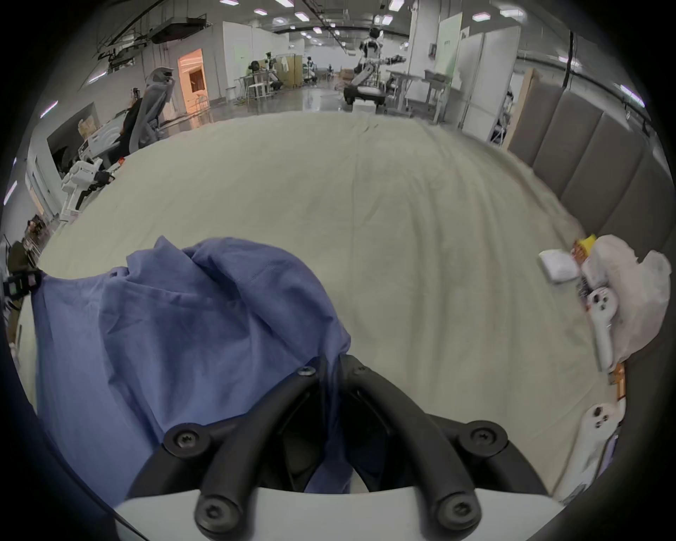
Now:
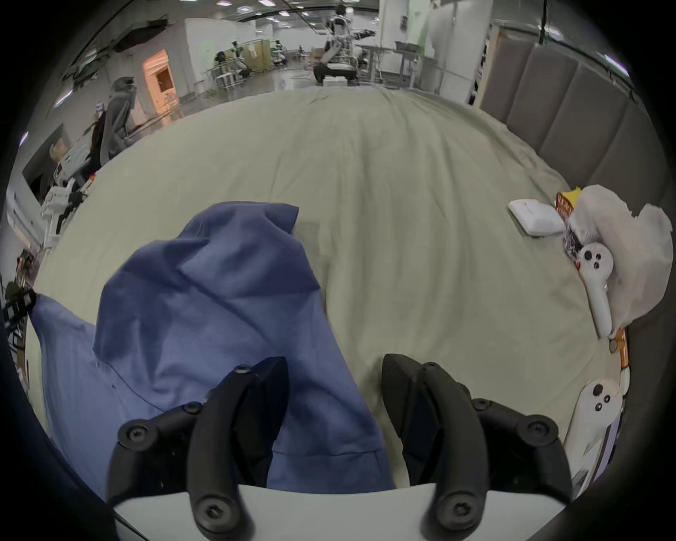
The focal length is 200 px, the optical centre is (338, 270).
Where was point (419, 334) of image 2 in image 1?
[482, 353]
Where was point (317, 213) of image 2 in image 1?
[402, 247]
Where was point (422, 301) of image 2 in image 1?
[484, 328]
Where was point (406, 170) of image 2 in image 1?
[463, 216]
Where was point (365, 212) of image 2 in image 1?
[439, 251]
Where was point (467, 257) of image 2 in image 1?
[510, 295]
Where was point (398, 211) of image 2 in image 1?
[463, 254]
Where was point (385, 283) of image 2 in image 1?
[459, 313]
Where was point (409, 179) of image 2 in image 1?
[466, 224]
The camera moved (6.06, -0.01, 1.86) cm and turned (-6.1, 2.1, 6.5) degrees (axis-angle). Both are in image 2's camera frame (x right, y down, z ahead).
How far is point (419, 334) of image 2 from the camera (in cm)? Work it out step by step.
In image 1: (482, 353)
Lens distortion: too large to triangulate
Depth by eye ~ 10.3 cm
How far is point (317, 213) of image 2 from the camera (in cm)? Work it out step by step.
In image 1: (402, 247)
Lens distortion: small
Without the rotation = (402, 247) rotated by (6.1, -2.1, -6.5) degrees = (391, 219)
Parallax in x = 391 - 317 = 74 px
Pixels from centre = 391 - 338 = 53 px
Depth = (focal length * move right - pixels from centre * move ahead) / parallax = (200 * 6.06 - 53 * 1.86) / 74 = (1212 - 98.58) / 74 = 1113.42 / 74 = 15.0 cm
